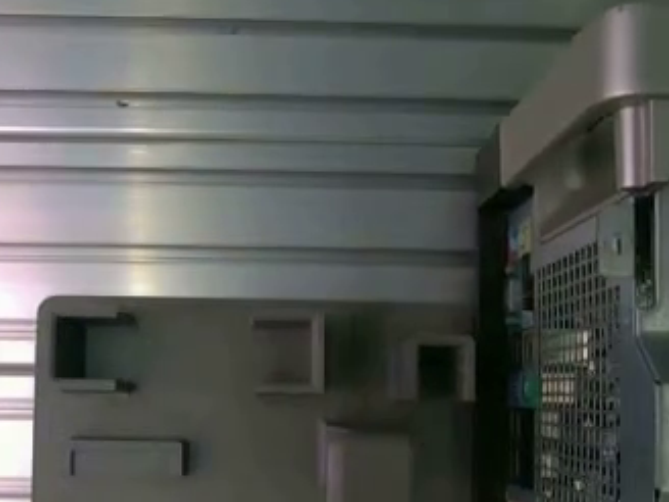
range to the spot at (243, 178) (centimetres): 42.0
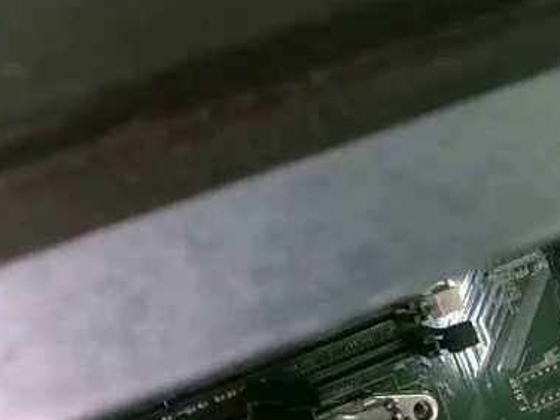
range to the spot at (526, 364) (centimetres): 18.1
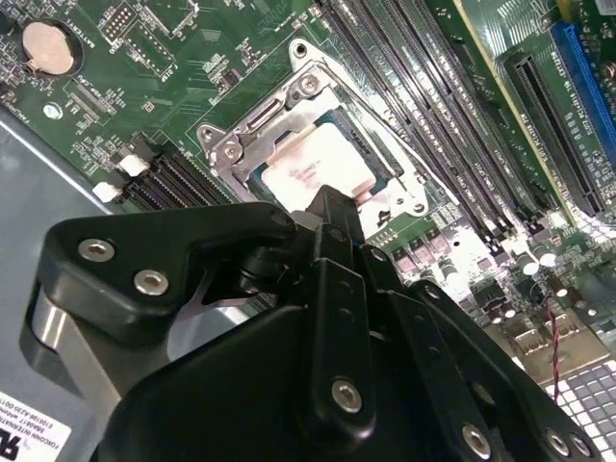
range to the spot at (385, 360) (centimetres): 8.5
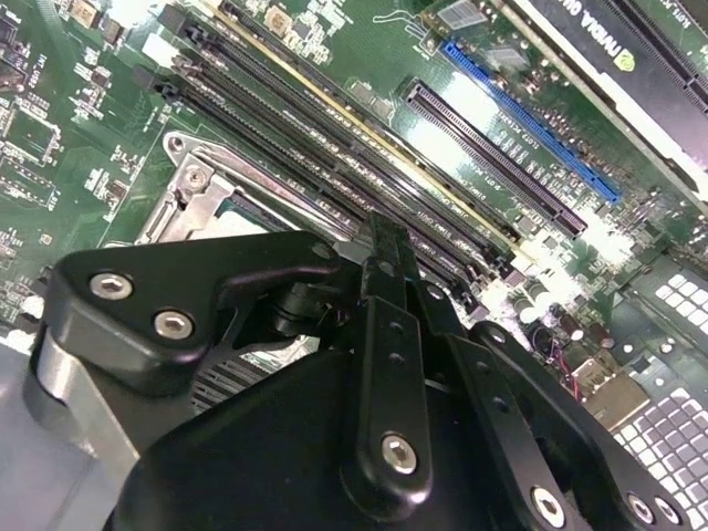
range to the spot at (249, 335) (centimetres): 10.4
